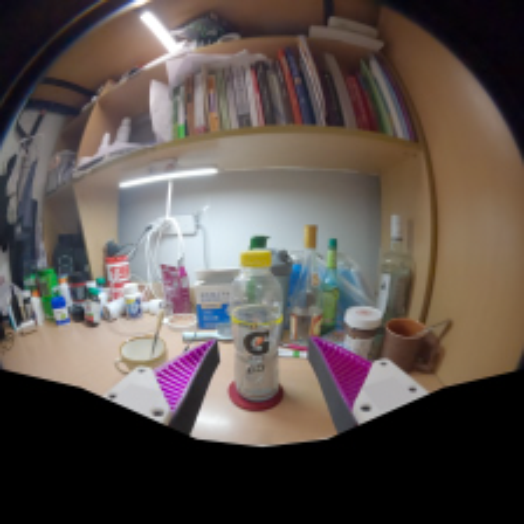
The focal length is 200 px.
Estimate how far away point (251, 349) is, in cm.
25.0
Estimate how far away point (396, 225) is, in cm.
39.9
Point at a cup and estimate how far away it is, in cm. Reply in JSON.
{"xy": [134, 352], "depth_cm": 30.7}
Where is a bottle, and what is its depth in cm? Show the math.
Location: (256, 305)
Edges: (232, 326), (277, 326)
Apparent span = 277 − 232 = 45 px
Physical span ≈ 5.7 cm
Distance from the camera = focal length × physical span / apparent span = 200 × 5.7 / 45 = 25.3 cm
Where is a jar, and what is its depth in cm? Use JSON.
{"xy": [361, 323], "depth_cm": 34.4}
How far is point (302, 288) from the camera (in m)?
0.46
